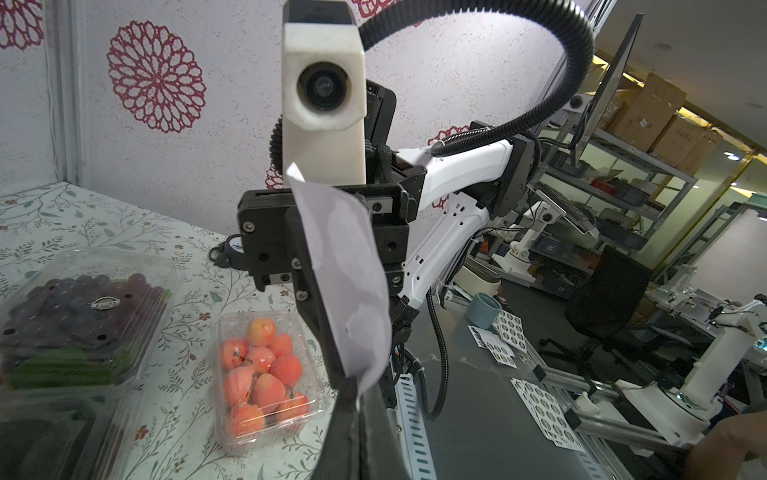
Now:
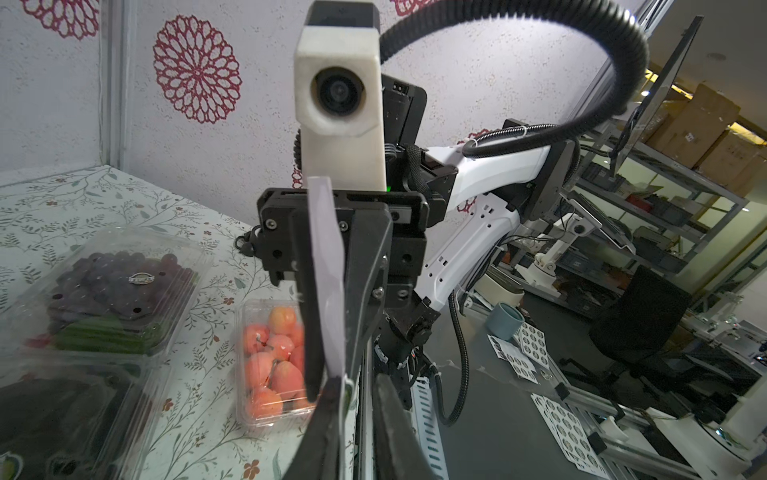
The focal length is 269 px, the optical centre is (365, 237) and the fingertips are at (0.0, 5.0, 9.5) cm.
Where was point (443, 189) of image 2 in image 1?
[414, 188]
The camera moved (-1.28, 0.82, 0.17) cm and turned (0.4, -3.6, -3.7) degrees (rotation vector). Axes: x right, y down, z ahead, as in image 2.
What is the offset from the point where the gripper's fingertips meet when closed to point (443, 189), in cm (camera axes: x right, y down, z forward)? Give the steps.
Match in image 1: (414, 188)
Lens distortion: small
Without the rotation = (414, 188) rotated by (-0.4, 3.6, 3.7) degrees = (435, 193)
Shift in x = 435 - 443 = -8 px, too small to triangulate
Depth ≈ 25.8 cm
Right of the camera ≈ 7.6 cm
Down from the camera ≈ -4.4 cm
Offset = (right, down, depth) - fingertips = (7.6, -4.4, 25.8) - (0.0, 5.0, 9.5) = (7.6, -9.4, 16.3) cm
Between the fingers? no
